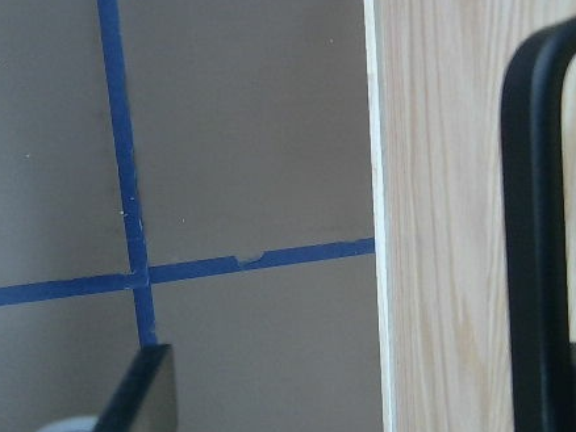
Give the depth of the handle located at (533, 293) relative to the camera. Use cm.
Estimated at 12.9 centimetres.
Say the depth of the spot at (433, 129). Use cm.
Approximately 28.5 centimetres.
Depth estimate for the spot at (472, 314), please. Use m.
It's 0.263 metres away.
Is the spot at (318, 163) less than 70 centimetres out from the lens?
yes
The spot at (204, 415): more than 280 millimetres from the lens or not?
yes
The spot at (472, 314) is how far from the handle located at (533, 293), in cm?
It's about 13.9 centimetres.
